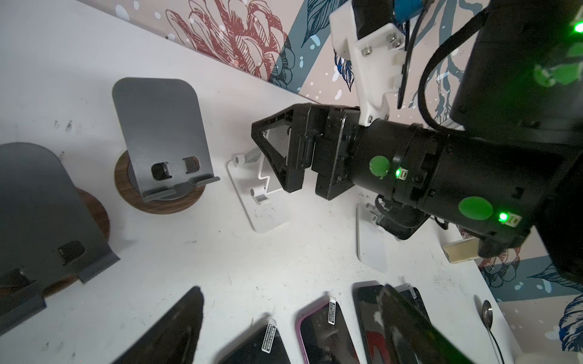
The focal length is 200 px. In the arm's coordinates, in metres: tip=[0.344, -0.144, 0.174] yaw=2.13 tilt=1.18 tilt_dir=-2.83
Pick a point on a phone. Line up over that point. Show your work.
Phone: at (326, 344)
Spot straight below the gripper: (206, 319)
Error right in the image ≈ 0.143 m
Error up in the image ≈ -0.020 m
Image right, in the arm's axes = (cos(yaw), sin(yaw)) = (cos(2.13), sin(2.13)) = (-0.531, 0.848)
Image up, in the arm's axes = (-sin(yaw), cos(yaw)) = (-0.848, -0.531)
Move = error right · image right + error up · image up = 0.143 · (-0.531, 0.848) + (-0.020) · (-0.848, -0.531) = (-0.059, 0.132) m
Goal = tip + move = (0.344, -0.144) + (-0.059, 0.132) = (0.285, -0.012) m
Length of the move = √((-0.059)² + 0.132²) = 0.145 m
Already lined up (within 0.02 m)? 0.145 ≥ 0.02, so no
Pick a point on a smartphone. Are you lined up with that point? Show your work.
Smartphone: at (252, 349)
Spot straight below the gripper: (206, 319)
Error right in the image ≈ 0.048 m
Error up in the image ≈ -0.023 m
Image right, in the arm's axes = (cos(yaw), sin(yaw)) = (cos(2.13), sin(2.13)) = (-0.531, 0.848)
Image up, in the arm's axes = (-sin(yaw), cos(yaw)) = (-0.848, -0.531)
Move = error right · image right + error up · image up = 0.048 · (-0.531, 0.848) + (-0.023) · (-0.848, -0.531) = (-0.006, 0.053) m
Goal = tip + move = (0.344, -0.144) + (-0.006, 0.053) = (0.338, -0.091) m
Length of the move = √((-0.006)² + 0.053²) = 0.053 m
Lined up (within 0.02 m)? 0.053 ≥ 0.02, so no
